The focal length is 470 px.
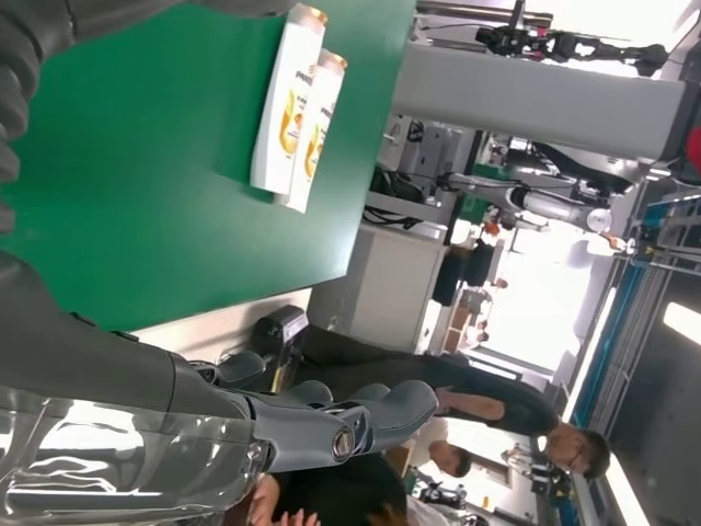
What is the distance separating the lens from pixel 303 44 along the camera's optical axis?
1.505 feet

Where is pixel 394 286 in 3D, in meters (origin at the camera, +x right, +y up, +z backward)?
(0.223, -0.121, -2.434)

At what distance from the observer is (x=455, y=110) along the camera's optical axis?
5.056ft

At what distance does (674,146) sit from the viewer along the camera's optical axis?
1341 mm

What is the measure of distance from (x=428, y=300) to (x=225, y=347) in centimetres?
192.3

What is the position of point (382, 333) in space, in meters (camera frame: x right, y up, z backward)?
(0.165, -0.370, -2.477)

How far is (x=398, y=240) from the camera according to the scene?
2.406m

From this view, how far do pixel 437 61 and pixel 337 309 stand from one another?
136.3cm

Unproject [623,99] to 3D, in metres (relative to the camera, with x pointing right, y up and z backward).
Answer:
(0.774, 0.466, -1.373)

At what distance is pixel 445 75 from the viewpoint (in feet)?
5.089

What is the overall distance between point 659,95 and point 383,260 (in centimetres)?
136.4

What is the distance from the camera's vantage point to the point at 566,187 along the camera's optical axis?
1.783 m

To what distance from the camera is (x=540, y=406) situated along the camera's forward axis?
2039 millimetres

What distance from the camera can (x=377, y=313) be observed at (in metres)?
2.470

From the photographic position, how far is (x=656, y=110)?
1.347m
